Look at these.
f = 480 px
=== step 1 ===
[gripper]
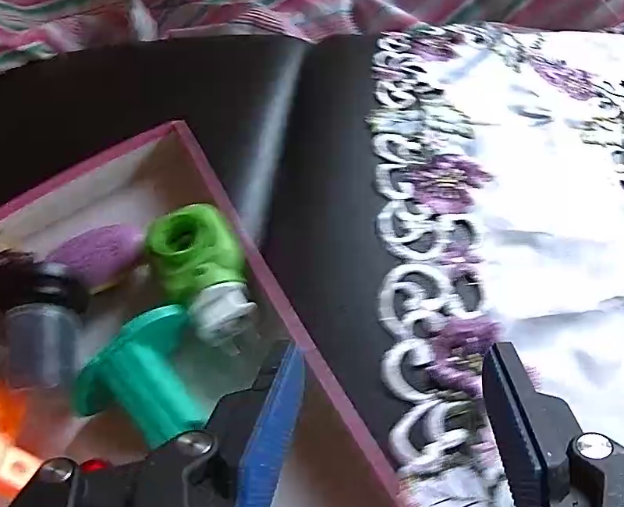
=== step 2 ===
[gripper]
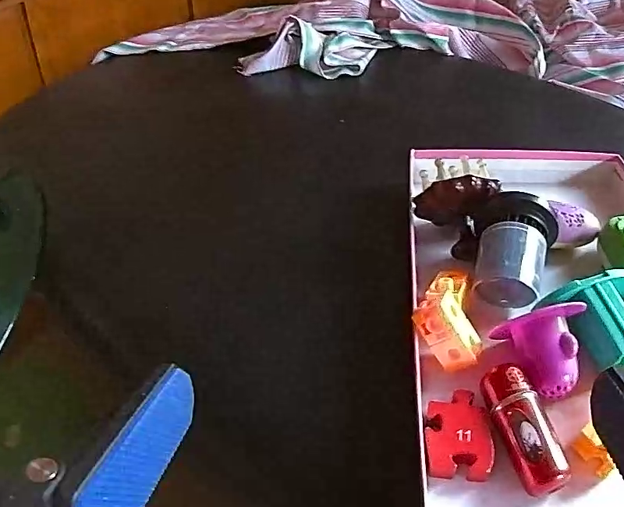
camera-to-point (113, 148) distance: 511 millimeters
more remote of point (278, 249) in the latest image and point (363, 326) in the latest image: Point (278, 249) in the latest image
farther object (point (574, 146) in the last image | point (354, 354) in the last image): Point (574, 146) in the last image
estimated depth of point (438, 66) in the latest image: 594 millimeters
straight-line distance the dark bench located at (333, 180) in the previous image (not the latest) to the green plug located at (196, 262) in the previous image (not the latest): 123 millimeters
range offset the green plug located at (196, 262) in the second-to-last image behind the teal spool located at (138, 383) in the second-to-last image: 37 millimeters
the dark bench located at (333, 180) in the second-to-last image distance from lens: 321 millimeters
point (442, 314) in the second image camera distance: 243 millimeters
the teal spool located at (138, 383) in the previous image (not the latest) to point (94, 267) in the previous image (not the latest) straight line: 89 millimeters
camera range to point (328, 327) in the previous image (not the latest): 252 millimeters
